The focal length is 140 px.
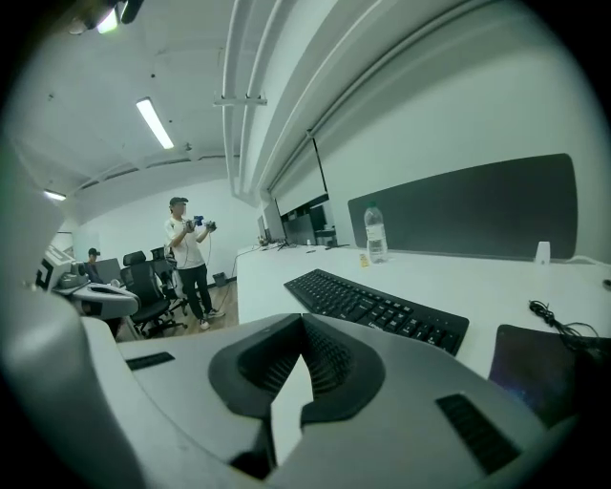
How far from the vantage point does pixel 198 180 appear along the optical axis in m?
3.100

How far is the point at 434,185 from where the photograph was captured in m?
0.334

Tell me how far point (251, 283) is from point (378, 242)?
53.2cm

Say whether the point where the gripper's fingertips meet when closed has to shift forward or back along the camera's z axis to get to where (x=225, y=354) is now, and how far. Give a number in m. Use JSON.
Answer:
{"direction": "back", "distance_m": 0.060}

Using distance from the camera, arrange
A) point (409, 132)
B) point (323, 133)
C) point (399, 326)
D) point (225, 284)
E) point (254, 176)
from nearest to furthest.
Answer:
point (399, 326) → point (409, 132) → point (323, 133) → point (254, 176) → point (225, 284)

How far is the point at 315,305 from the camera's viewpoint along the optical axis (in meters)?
0.303

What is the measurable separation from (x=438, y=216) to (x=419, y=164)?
0.390 metres

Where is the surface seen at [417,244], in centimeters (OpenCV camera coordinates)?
(39.5, 0.9, 43.5)

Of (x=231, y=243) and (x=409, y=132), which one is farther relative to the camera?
(x=231, y=243)

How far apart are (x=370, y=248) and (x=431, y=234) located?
0.697ft

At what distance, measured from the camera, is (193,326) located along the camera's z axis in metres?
1.547

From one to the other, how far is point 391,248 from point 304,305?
0.429m

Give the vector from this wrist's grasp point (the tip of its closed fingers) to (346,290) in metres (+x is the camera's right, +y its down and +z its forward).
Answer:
(0.101, 0.061, 0.212)

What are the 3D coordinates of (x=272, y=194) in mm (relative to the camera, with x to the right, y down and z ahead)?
(-680, -983, 2897)

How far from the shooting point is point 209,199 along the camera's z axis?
10.586 ft

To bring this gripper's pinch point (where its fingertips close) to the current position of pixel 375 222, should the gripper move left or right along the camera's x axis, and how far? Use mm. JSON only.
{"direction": "right", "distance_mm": 243}

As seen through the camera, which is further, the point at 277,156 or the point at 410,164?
the point at 277,156

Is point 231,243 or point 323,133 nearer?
point 323,133

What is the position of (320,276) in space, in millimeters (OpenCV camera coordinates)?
(48, 112, 455)

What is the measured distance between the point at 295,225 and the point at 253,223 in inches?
107.38

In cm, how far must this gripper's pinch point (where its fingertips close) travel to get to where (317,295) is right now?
24.8

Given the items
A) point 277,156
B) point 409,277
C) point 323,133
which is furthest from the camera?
point 277,156

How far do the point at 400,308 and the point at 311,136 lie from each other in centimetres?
151.0

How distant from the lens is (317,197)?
1.449 metres

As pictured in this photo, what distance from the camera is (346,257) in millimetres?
653

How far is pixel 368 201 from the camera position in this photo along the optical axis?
1.894ft

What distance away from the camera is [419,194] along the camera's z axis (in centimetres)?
38.5
